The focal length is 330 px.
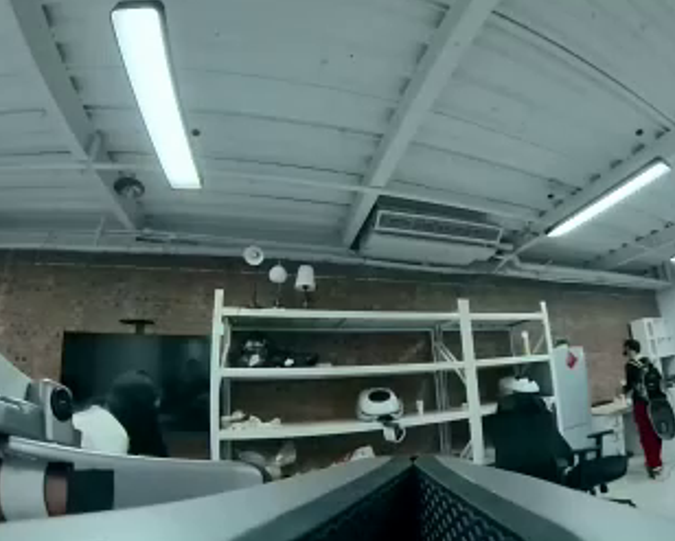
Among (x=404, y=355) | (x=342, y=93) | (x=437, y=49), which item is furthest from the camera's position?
(x=404, y=355)

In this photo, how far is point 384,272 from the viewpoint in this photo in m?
3.343

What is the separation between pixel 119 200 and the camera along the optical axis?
2.572 meters

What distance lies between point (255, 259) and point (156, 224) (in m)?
1.455

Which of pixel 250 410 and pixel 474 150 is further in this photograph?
pixel 250 410

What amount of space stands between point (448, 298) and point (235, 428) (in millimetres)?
2382

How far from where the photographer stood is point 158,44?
1133 millimetres

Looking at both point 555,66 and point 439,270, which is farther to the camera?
point 439,270

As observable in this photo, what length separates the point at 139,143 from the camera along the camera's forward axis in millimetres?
2160

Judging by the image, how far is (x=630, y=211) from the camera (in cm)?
267.8

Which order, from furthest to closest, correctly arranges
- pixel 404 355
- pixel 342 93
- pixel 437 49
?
pixel 404 355 → pixel 342 93 → pixel 437 49

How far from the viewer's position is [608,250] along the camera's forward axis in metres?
3.641

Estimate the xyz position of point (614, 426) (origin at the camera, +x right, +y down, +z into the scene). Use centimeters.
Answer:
(294.3, 170.8, 254.2)

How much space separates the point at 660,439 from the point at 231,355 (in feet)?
13.696

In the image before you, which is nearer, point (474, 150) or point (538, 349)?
point (474, 150)

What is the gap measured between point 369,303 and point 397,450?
4.614 ft

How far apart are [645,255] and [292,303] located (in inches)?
179.79

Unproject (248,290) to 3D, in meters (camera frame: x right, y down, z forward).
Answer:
(-0.806, 0.172, 3.042)

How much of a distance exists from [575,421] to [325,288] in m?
2.798

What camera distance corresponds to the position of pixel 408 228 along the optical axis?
275.3 centimetres

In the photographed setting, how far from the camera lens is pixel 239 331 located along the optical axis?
278.6 cm

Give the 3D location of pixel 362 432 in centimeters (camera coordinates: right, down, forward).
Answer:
(17.8, 142.1, 271.3)

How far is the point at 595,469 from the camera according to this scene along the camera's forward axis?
66.06 inches
